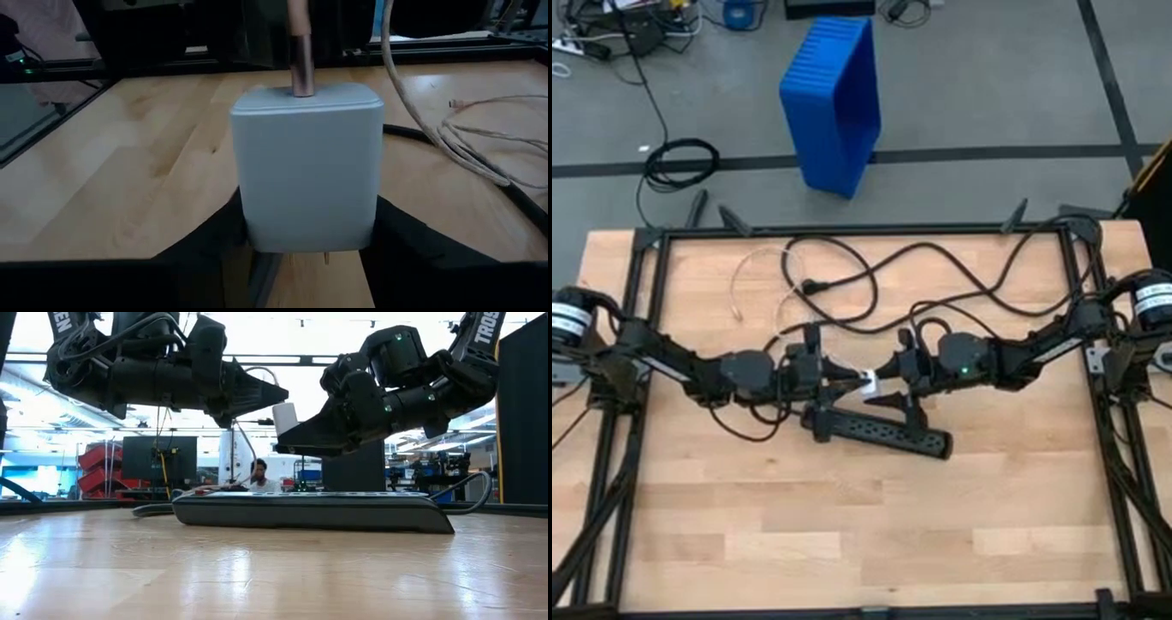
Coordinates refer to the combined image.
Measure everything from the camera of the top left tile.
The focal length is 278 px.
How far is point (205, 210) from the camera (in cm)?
23.3
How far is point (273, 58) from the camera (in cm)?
6.8
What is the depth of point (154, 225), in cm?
22.4
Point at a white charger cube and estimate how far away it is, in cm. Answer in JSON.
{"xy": [309, 171], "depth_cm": 7.2}
